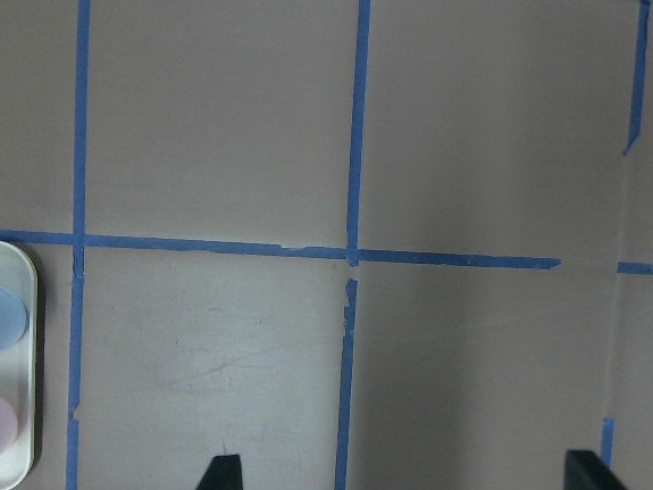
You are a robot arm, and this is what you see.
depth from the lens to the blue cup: 0.441 m
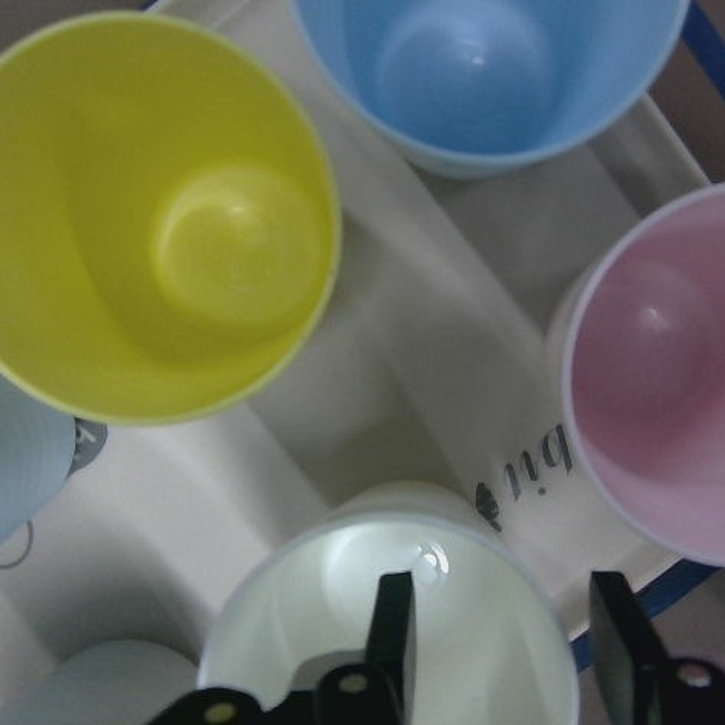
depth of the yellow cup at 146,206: 0.199 m
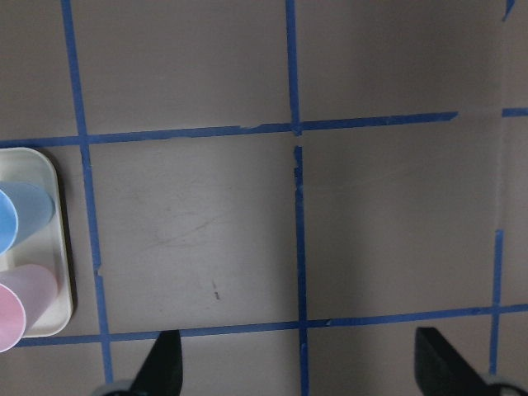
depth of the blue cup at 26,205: 0.382 m
